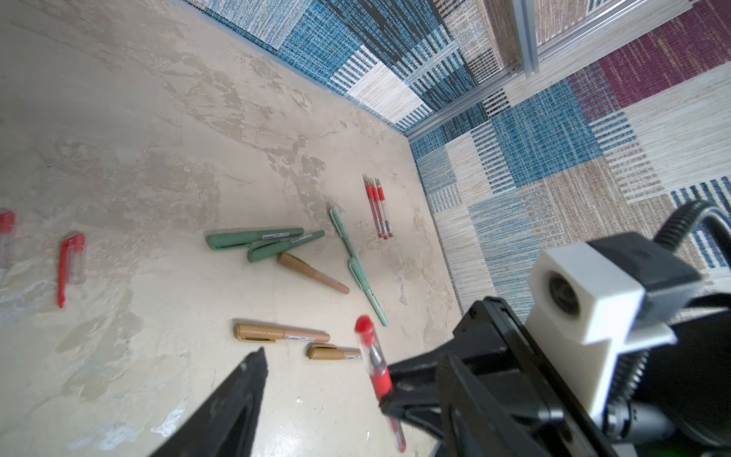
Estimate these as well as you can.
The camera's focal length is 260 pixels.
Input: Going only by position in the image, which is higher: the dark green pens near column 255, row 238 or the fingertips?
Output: the dark green pens near column 255, row 238
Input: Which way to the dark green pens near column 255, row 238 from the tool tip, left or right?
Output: left
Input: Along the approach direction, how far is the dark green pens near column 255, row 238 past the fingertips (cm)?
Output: 21.4
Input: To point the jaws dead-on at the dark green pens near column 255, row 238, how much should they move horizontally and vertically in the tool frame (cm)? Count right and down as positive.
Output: [-11.4, 7.2]
